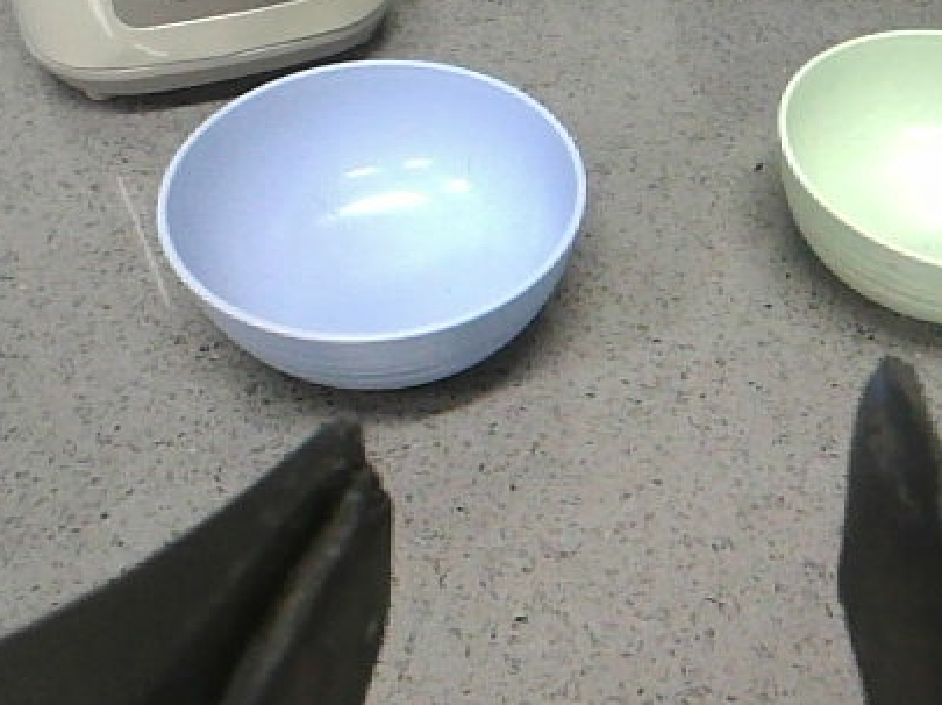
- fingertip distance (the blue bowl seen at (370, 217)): 32 centimetres
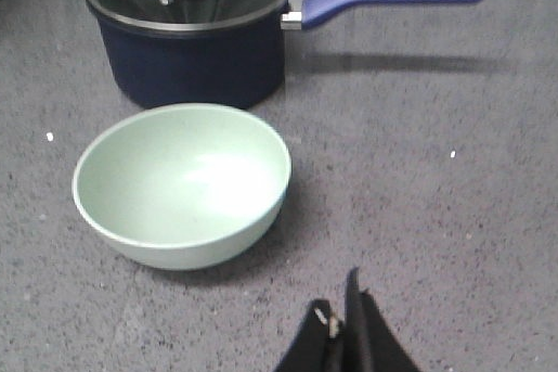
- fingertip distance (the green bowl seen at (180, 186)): 31 centimetres
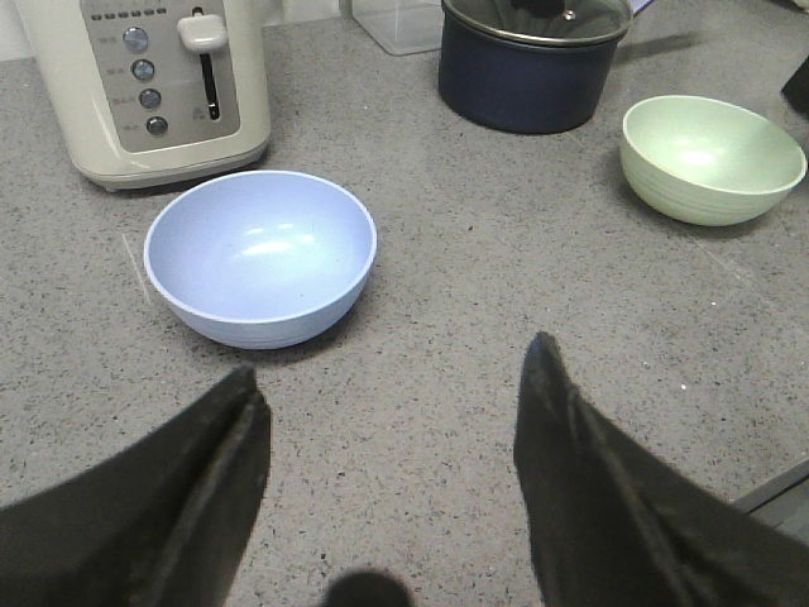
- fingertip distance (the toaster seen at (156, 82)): 37 centimetres
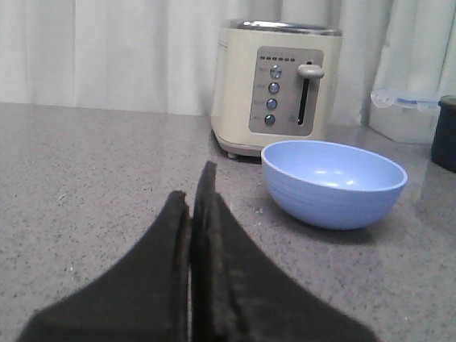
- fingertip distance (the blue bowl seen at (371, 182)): 34 centimetres
